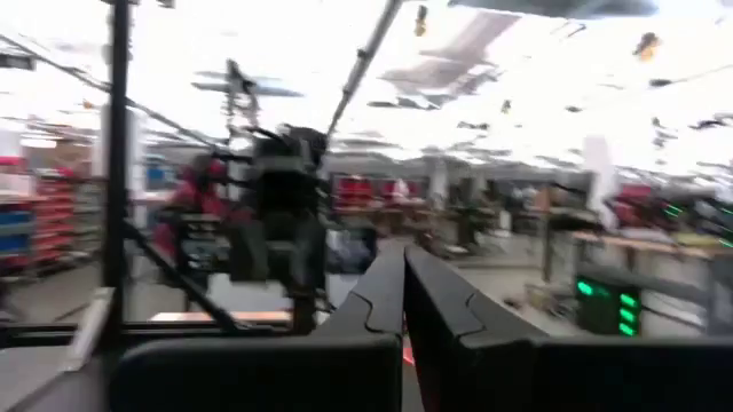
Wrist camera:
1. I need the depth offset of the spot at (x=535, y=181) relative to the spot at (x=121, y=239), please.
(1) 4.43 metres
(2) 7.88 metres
(1) 4.43 metres
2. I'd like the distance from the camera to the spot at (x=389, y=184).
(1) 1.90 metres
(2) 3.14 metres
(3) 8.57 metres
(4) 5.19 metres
(4) 5.19 metres
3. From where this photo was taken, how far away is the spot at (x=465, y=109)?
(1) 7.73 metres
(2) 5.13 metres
(2) 5.13 metres
